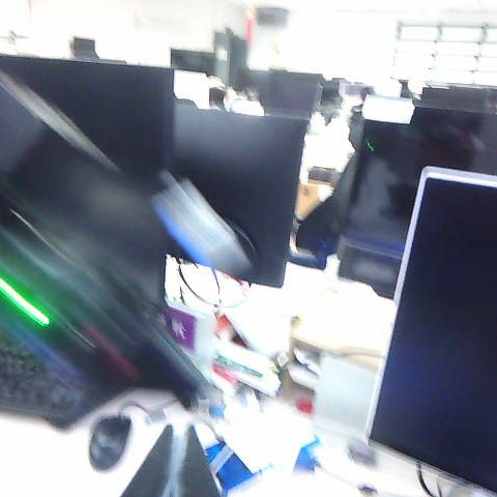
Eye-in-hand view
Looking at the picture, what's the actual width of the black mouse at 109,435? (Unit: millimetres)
53 mm

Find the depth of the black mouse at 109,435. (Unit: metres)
0.722 m

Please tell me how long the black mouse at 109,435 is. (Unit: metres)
0.084 m

